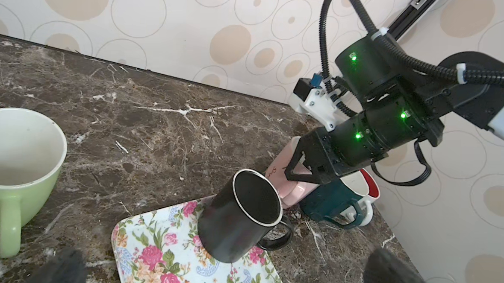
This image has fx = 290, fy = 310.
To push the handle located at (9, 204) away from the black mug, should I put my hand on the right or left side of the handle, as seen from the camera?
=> right
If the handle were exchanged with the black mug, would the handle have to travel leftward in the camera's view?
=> no
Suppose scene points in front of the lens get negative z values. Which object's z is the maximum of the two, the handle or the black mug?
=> the handle
